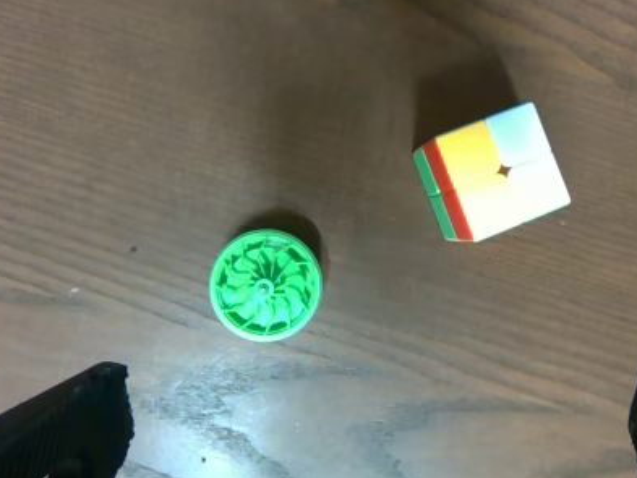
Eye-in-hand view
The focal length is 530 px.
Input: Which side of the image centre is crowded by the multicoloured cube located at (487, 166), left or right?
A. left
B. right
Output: B
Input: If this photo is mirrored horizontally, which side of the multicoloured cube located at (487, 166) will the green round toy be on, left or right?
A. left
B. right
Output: B
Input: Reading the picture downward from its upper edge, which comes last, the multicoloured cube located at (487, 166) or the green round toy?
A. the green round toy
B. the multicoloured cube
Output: A
